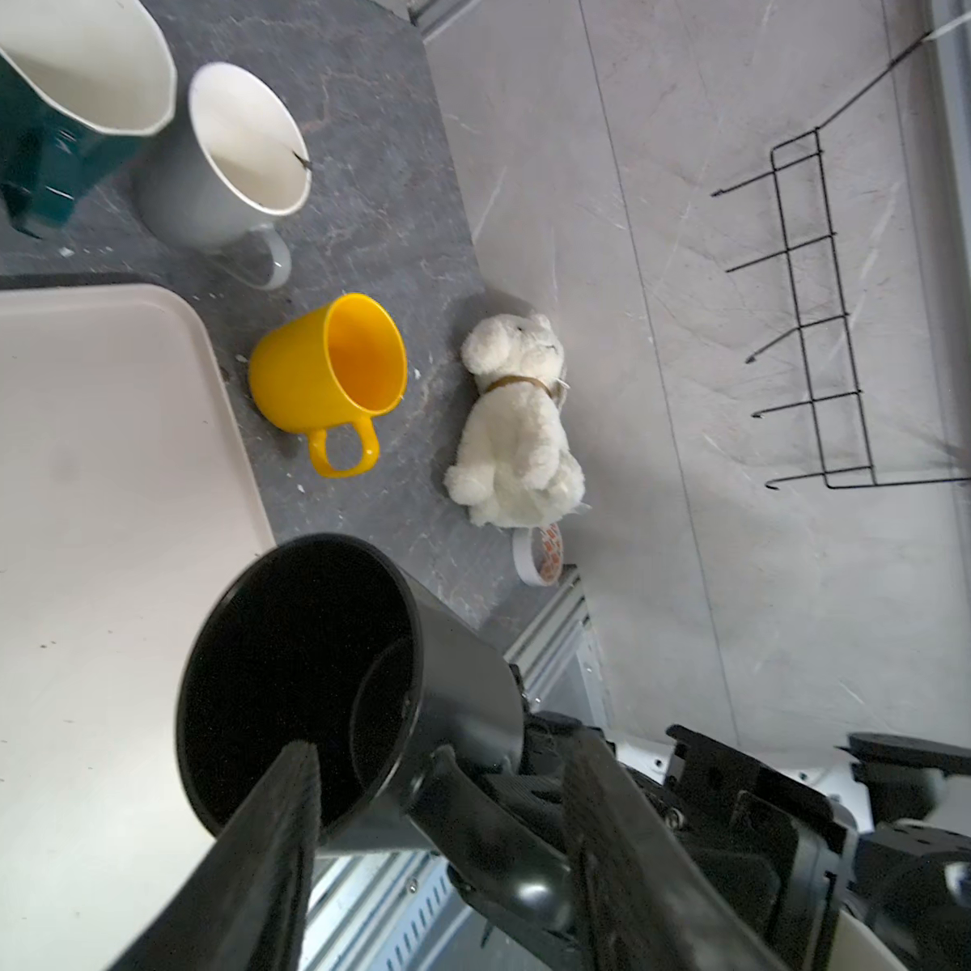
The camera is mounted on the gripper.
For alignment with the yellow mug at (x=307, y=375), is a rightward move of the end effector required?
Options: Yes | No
No
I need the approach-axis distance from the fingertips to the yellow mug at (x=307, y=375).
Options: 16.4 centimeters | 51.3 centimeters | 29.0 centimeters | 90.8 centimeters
29.0 centimeters
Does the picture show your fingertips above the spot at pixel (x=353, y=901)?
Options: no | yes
yes
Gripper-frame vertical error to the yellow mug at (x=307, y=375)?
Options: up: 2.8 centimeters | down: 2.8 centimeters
down: 2.8 centimeters
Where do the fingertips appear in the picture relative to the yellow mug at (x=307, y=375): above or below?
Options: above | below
below
